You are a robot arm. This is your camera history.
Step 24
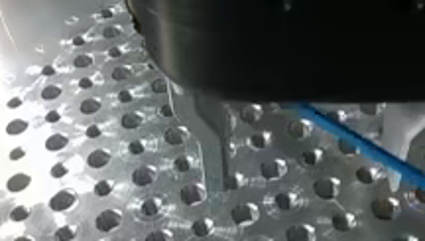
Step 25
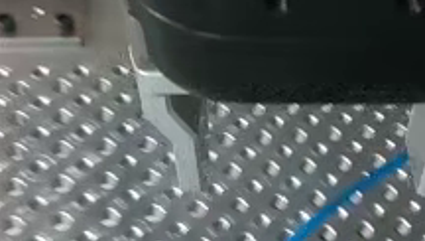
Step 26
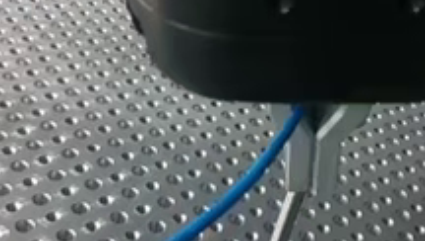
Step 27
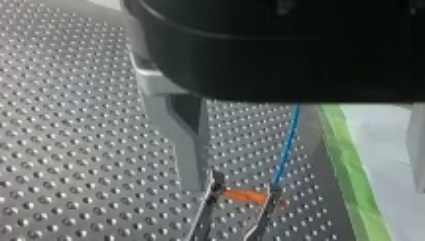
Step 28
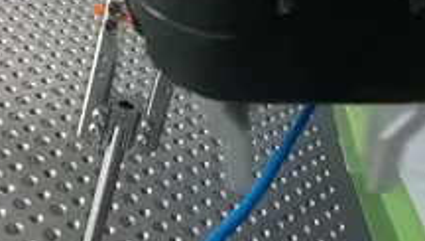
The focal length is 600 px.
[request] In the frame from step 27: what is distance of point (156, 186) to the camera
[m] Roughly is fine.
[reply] 0.52m
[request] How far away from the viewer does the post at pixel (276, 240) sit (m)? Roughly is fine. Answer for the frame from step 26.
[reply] 0.27m
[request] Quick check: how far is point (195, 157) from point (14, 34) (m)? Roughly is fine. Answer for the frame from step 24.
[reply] 0.12m
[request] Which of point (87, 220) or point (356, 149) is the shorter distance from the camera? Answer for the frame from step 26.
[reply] point (87, 220)
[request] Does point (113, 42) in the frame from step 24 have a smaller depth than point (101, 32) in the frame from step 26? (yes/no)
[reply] yes
